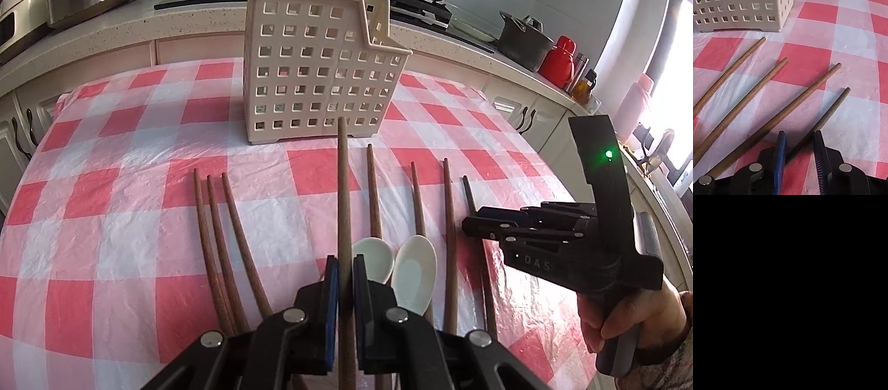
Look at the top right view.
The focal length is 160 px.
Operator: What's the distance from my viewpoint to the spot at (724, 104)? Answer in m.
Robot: about 0.153 m
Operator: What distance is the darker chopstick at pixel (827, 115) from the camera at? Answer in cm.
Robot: about 14.1 cm
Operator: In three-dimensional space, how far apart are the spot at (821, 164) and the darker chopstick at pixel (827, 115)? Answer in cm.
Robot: about 6.1 cm
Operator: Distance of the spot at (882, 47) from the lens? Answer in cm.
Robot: about 18.4 cm
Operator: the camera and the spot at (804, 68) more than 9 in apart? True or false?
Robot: false
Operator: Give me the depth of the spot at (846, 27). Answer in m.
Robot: about 0.206 m
